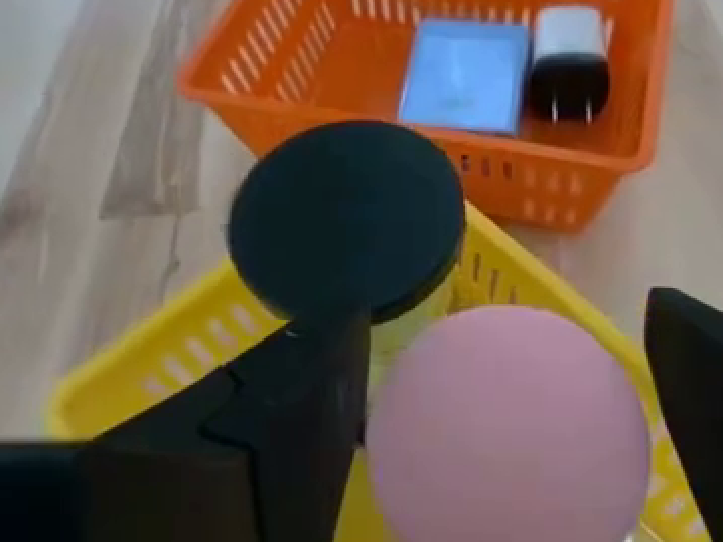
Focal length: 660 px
How far must the arm move sideways so the gripper is aligned with the black cylinder at column 349, row 216?
Left: 1.2 inches

Tell me the distance from the camera to the black cylinder at column 349, row 216.
5.0 inches

From the TCP, which is closer: the pink cylinder at column 506, row 414 or the light-blue block at column 462, row 75?
The pink cylinder

